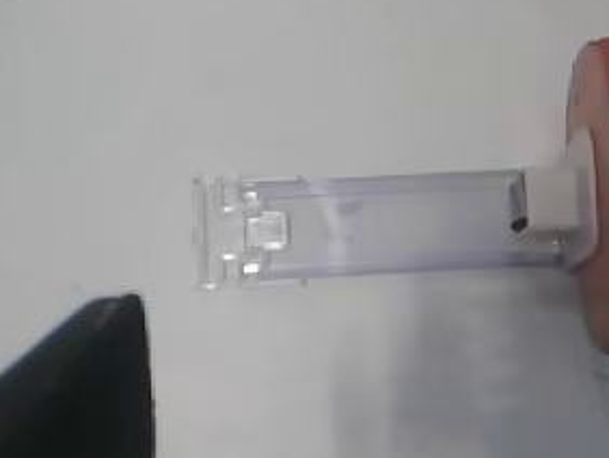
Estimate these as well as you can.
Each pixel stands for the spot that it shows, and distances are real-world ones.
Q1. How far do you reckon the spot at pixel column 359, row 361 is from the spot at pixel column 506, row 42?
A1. 12.2 cm

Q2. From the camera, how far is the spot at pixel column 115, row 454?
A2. 11.1 cm

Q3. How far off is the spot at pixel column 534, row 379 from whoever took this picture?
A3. 35.6 cm

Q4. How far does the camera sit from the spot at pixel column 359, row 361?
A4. 36.1 cm

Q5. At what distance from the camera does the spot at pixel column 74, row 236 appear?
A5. 37.2 cm

